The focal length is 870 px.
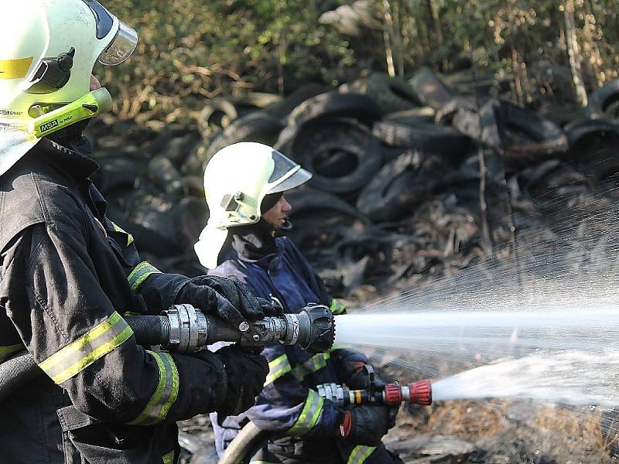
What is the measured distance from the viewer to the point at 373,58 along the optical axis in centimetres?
1533

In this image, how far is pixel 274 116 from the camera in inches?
457

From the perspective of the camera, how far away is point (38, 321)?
6.81 ft

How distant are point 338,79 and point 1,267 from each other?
1235 centimetres

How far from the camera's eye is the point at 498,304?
427 centimetres

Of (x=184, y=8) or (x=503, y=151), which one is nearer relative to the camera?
(x=503, y=151)

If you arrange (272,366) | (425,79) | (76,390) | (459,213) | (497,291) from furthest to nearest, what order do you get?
(425,79) > (459,213) > (497,291) > (272,366) > (76,390)

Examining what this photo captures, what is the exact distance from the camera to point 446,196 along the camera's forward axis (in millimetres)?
9828

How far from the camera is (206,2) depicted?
536 inches

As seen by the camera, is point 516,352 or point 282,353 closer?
point 282,353

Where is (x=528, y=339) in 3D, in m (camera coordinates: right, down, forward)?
(1.00, 0.49, 3.96)

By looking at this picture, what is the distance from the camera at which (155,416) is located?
86.7 inches

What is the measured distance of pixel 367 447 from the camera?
3703mm

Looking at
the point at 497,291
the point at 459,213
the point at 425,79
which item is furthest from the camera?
the point at 425,79

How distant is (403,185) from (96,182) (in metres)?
3.93

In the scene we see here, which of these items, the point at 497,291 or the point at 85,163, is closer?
the point at 85,163

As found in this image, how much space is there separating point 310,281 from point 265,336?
4.54 feet

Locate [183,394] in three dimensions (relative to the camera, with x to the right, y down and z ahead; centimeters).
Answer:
(-32, 42, 223)

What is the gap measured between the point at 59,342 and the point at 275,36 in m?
12.2

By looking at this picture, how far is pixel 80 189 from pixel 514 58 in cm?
1052

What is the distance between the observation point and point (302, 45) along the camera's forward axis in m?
14.4

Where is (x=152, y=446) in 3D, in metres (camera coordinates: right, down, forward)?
(-0.43, 0.59, 2.38)

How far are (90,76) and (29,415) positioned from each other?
0.94m
